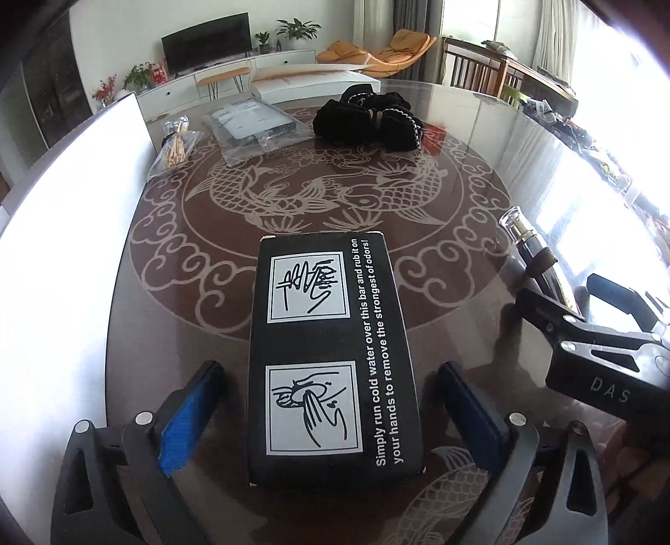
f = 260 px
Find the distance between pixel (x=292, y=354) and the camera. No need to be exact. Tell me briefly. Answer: The camera is 8 cm from pixel (x=292, y=354).
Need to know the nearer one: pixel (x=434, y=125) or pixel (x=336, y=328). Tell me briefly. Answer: That's pixel (x=336, y=328).
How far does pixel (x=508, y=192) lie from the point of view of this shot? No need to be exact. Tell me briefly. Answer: It's roughly 19 cm from the lens.
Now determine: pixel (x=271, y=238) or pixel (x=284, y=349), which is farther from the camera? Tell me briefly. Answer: That would be pixel (x=271, y=238).
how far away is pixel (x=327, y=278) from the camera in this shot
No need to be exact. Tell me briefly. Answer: Maybe 10 cm.
